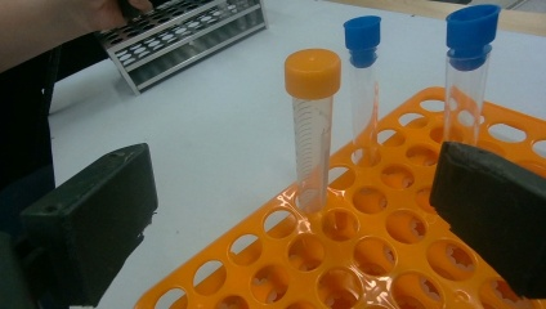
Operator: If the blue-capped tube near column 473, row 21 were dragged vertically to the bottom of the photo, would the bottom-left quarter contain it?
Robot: no
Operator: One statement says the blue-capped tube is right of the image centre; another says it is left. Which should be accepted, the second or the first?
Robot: the first
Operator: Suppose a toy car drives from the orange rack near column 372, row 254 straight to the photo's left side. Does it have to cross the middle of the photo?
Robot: yes
